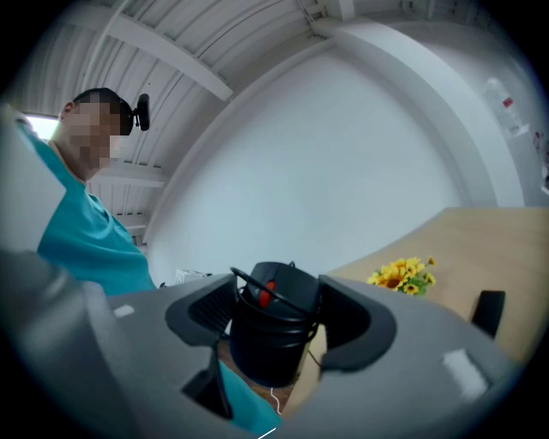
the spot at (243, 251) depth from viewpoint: 1.22 m
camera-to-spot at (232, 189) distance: 1.22 m
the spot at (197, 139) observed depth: 1.31 m
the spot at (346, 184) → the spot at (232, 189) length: 1.00 m
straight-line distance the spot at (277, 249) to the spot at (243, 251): 0.38 m
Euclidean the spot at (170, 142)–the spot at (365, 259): 2.68 m
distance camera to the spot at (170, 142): 1.46 m
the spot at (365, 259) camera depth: 0.72 m
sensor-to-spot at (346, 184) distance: 0.79 m
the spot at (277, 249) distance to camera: 1.06 m
